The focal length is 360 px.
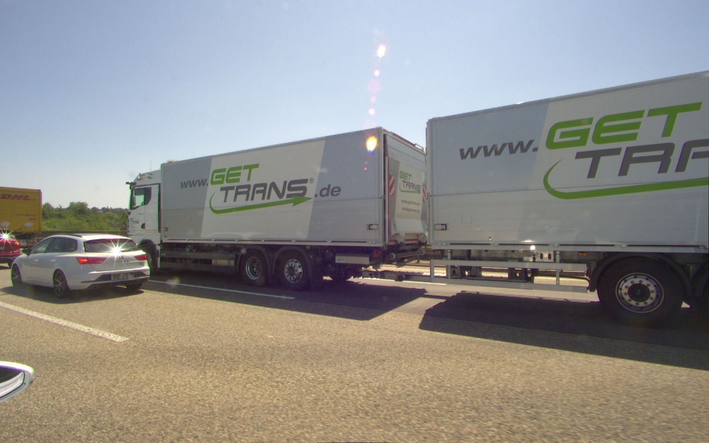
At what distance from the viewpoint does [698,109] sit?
204 inches

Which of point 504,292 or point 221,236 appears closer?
point 504,292

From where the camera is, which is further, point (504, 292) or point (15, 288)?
point (15, 288)

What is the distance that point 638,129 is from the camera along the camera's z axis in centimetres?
551

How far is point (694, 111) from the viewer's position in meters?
5.21

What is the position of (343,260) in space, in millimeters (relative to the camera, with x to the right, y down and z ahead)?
(-277, 722, 8600)

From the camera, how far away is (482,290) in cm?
916

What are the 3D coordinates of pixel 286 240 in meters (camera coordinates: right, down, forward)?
(-1.75, 0.29, 9.16)

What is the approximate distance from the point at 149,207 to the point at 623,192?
43.1ft

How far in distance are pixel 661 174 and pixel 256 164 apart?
850 centimetres

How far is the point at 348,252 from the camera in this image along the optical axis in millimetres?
9079

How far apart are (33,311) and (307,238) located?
214 inches

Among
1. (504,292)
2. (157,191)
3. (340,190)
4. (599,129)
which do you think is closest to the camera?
(599,129)

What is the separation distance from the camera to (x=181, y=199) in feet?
37.5

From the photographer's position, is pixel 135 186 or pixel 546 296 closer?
pixel 546 296

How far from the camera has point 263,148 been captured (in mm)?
9565

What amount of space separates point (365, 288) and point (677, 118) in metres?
6.87

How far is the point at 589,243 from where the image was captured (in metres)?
5.84

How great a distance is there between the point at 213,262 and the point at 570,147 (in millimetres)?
10766

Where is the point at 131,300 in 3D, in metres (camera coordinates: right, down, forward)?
(-4.79, 1.49, 7.78)

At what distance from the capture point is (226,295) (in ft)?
28.1

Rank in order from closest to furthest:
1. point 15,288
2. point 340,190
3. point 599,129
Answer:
point 599,129, point 340,190, point 15,288

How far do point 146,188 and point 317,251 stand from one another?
729 cm
